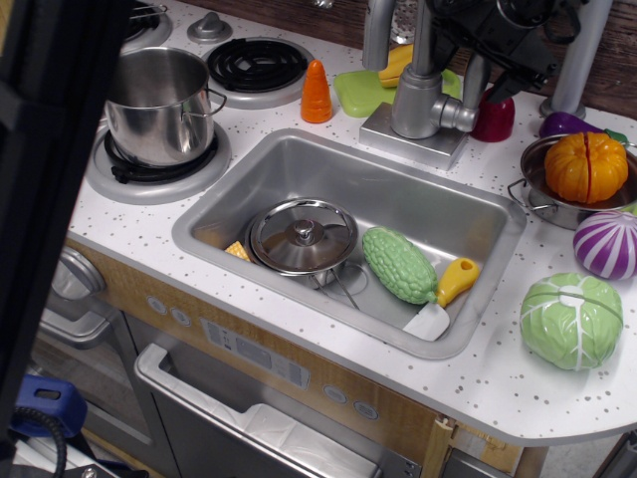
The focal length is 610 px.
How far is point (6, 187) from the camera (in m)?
0.164
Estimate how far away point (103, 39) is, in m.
0.160
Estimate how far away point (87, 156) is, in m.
0.175
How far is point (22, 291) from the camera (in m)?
0.181
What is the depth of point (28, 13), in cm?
15.5
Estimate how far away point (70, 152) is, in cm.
17.0
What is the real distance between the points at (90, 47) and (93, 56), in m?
0.003
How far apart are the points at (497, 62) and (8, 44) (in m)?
0.412
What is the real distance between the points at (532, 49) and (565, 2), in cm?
7.4
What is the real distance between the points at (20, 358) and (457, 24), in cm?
39.9
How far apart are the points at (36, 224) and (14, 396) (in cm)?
6.6
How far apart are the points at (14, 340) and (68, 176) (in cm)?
5.6
